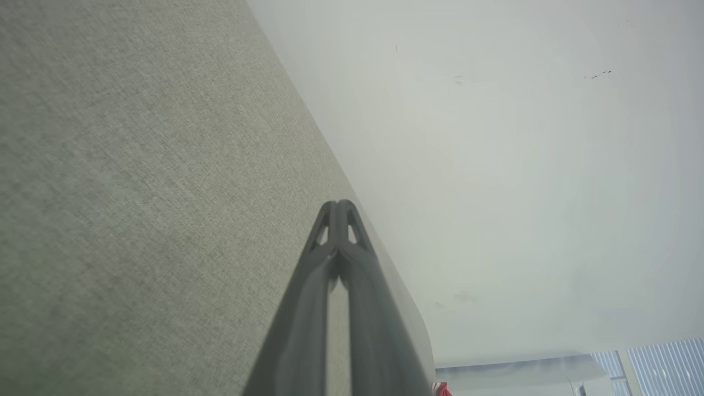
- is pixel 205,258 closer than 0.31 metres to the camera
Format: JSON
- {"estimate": true}
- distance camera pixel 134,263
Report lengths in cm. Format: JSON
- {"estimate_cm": 11.2}
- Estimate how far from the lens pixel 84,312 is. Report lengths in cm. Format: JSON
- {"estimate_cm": 9.5}
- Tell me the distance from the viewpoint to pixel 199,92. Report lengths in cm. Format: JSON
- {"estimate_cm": 16.5}
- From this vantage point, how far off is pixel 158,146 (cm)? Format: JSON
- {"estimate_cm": 13.3}
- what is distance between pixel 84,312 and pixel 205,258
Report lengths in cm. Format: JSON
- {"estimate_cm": 5.1}
